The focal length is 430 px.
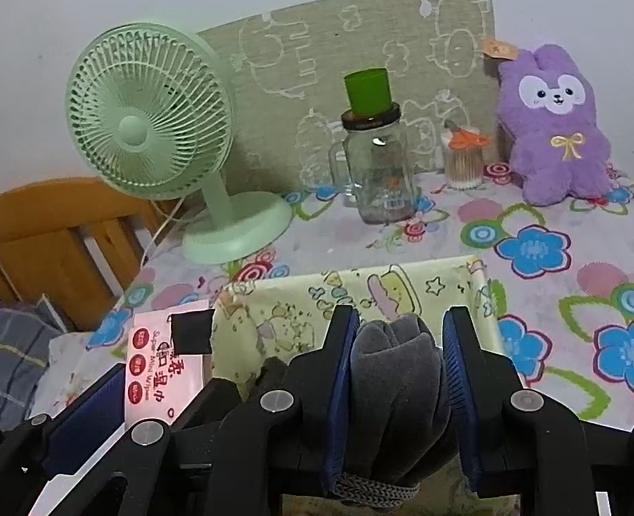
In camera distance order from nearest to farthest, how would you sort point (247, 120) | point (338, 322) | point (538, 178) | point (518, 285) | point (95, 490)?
point (95, 490) < point (338, 322) < point (518, 285) < point (538, 178) < point (247, 120)

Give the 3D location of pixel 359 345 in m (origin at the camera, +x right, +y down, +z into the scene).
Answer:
(0.010, 0.022, 0.107)

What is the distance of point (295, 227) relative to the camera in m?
0.588

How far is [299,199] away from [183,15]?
0.342 metres

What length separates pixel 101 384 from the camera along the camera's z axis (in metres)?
0.137

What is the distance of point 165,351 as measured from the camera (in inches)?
5.78

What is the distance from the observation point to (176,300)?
0.515m

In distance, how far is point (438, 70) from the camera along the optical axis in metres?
0.539

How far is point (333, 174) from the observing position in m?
0.661

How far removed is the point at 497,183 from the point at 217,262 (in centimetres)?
39.5

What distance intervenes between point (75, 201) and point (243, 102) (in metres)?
0.417

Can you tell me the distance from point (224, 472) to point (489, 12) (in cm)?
60.1

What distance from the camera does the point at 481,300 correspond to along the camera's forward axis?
245 mm

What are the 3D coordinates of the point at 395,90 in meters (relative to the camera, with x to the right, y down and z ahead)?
(0.107, -0.239, 0.568)

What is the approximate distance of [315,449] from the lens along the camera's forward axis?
7.4 cm

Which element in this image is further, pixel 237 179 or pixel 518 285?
pixel 237 179

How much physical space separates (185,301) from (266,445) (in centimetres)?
46.3

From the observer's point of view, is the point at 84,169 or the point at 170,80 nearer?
the point at 170,80

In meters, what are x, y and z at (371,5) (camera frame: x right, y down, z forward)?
(0.062, -0.340, 0.504)

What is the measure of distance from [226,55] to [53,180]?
47.5 centimetres

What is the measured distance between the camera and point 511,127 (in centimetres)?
47.9

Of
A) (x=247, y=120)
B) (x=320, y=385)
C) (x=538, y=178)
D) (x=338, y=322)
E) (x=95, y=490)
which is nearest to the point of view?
(x=95, y=490)

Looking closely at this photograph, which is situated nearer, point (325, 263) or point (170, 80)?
point (170, 80)
